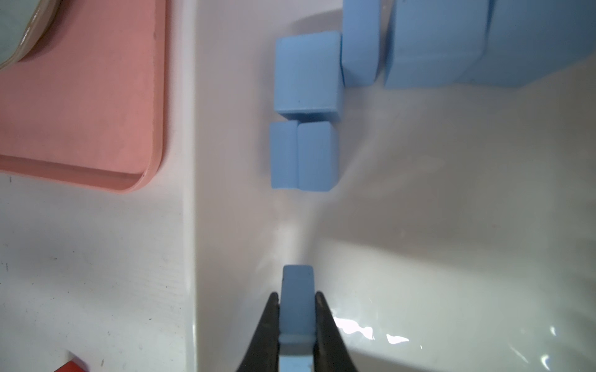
To aim the arm at the thin blue bar seen at (x=298, y=280), jog it 0 millimetres right and 8 millimetres up.
The lateral and vertical move bringing the gripper in line with the white tray seen at (x=419, y=209) is 64 millimetres right and 28 millimetres up.
Projected onto the approach axis, the distance from the fingertips to the white tray seen at (x=419, y=209) comes to 31 millimetres.
